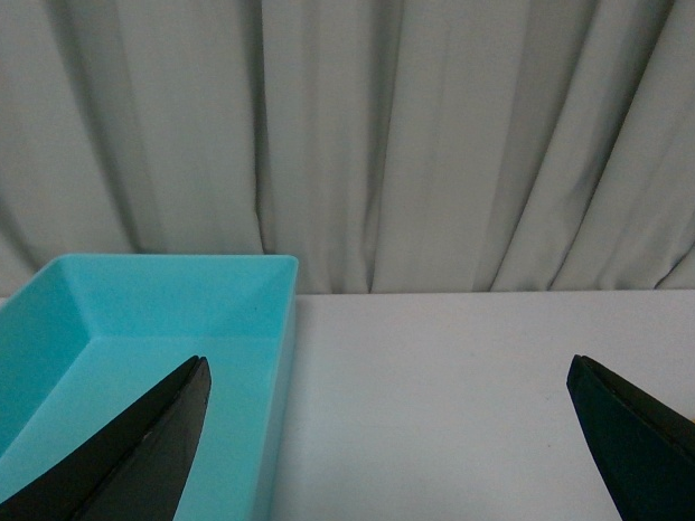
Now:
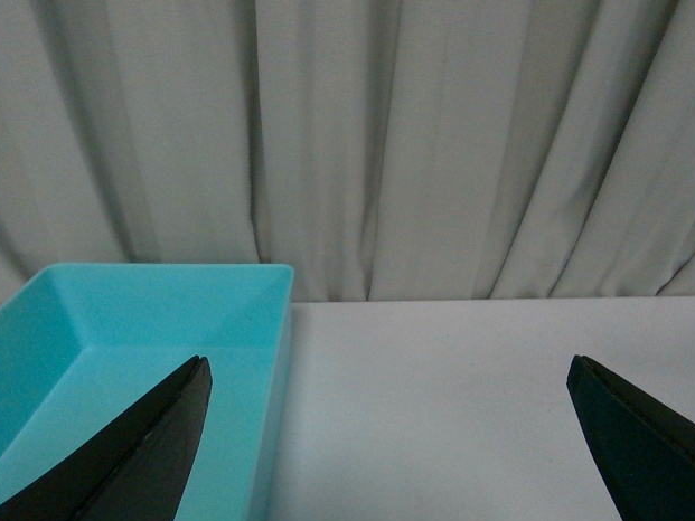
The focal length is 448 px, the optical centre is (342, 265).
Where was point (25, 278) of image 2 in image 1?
[34, 269]
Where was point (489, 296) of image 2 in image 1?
[490, 289]
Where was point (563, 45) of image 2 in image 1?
[563, 40]
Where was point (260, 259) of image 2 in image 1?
[264, 251]
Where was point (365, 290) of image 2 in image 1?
[367, 281]
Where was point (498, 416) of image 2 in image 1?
[498, 404]
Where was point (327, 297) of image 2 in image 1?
[330, 289]
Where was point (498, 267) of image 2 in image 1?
[499, 260]
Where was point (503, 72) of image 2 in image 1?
[503, 66]
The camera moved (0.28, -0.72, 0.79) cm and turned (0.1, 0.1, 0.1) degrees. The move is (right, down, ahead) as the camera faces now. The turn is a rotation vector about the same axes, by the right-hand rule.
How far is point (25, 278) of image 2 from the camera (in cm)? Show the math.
In image 1: (34, 269)
Lens distortion: small
With the camera's turn undone = (34, 269) rotated by (-0.1, -0.1, -0.1) degrees = (33, 270)
Shift in x = 33 - 25 = 8 px, too small to triangulate
Depth by eye ~ 51.0 cm
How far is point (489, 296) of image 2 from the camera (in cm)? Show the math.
In image 1: (490, 289)
Lens distortion: small
With the camera's turn undone = (490, 289) rotated by (-0.1, -0.1, -0.1) degrees = (489, 290)
Shift in y = 290 - 296 = -6 px, too small to triangulate
Depth by eye ~ 54.9 cm
